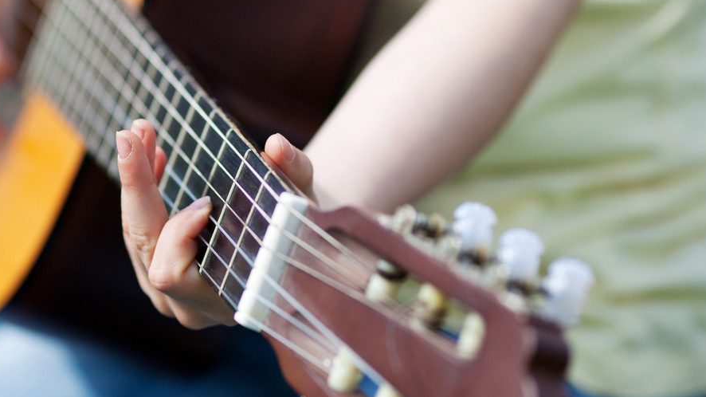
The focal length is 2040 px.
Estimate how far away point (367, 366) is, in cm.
76.8
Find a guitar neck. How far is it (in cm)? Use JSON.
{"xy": [160, 93], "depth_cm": 91.6}
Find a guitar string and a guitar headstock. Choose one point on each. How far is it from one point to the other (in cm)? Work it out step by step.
Guitar string: pixel (226, 235), depth ~ 82.7 cm
Guitar headstock: pixel (423, 350), depth ~ 74.3 cm
Offset across the image ~ 8.0 cm
Depth offset = 82.7 - 74.3 = 8.4 cm
Total distance = sqrt(offset across the image**2 + depth offset**2) = sqrt(8.0**2 + 8.4**2) = 11.6 cm
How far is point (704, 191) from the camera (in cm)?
104.2
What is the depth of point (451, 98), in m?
0.900
